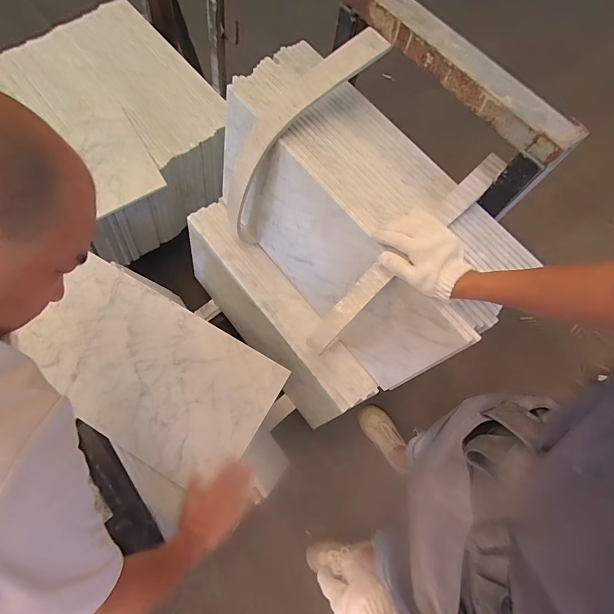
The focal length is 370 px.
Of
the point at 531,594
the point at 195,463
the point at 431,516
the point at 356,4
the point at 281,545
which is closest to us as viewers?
the point at 531,594

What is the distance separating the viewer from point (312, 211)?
2.199ft

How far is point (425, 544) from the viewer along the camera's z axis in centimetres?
42.9

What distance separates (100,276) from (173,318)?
0.688ft

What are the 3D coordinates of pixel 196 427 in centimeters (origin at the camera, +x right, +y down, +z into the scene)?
(-22.9, 24.9, 76.0)

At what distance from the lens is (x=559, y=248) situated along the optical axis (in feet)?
5.863

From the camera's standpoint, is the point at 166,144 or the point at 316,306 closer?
the point at 316,306

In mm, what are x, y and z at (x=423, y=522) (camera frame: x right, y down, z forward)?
(142, 264, 450)

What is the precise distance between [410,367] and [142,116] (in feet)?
3.292

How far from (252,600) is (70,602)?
3.150ft

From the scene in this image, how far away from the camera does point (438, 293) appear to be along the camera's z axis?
21.01 inches

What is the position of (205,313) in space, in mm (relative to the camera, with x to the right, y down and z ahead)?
(-320, 22, 1163)

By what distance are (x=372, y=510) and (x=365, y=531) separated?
0.067m

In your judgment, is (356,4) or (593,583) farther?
(356,4)

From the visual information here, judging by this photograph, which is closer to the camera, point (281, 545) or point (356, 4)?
point (356, 4)

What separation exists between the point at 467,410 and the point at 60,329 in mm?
841

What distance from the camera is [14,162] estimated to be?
0.312 metres

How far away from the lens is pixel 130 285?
0.849 m

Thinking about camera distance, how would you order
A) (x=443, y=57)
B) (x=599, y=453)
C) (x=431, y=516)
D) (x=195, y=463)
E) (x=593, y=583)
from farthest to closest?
(x=195, y=463) > (x=443, y=57) > (x=431, y=516) > (x=599, y=453) > (x=593, y=583)

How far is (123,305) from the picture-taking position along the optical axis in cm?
84.0

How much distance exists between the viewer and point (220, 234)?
916 millimetres

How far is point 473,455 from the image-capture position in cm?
37.8

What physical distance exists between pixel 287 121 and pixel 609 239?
6.004 feet
